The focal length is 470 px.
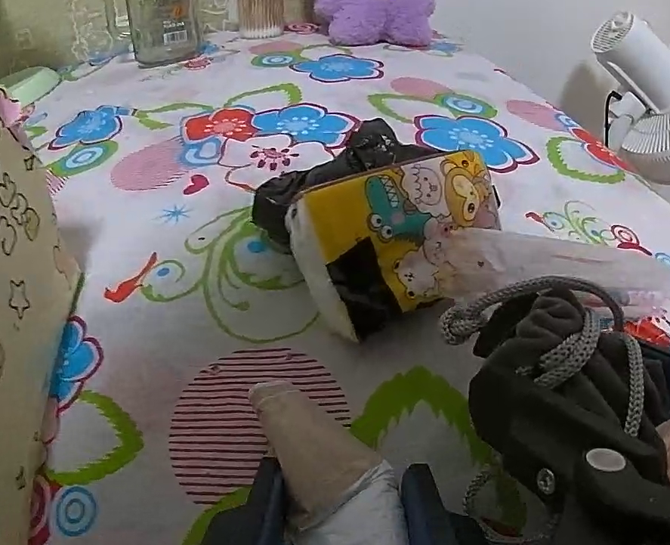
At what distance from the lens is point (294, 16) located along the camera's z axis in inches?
22.24

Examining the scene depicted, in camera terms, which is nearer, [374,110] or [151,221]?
[151,221]

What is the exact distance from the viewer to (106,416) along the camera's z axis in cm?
13.6

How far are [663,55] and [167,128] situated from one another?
25.59 inches

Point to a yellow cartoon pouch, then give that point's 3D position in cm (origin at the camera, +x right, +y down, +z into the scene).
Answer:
(404, 234), at (2.3, -1.3, 15.1)

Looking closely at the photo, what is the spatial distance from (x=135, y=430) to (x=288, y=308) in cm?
7.1

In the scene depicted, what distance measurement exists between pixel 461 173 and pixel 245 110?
0.682 feet

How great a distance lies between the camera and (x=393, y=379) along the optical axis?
14.8 cm

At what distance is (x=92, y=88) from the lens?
1.329 feet

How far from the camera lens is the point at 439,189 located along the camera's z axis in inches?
6.15

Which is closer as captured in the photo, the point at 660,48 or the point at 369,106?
the point at 369,106

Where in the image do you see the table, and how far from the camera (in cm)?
[487, 91], 37.2 cm

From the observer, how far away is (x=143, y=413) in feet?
0.449

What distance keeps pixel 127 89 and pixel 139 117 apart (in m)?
0.093

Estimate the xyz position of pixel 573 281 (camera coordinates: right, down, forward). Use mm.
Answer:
(63, 0, 112)

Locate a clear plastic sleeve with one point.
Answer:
[548, 272]

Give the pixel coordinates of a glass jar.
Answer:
(162, 7)

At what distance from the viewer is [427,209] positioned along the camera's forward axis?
154 mm

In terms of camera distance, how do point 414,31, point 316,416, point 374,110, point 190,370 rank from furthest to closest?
point 414,31, point 374,110, point 190,370, point 316,416

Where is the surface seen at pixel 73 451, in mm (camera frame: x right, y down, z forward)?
(-86, 54, 125)

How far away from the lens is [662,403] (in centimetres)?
9.6
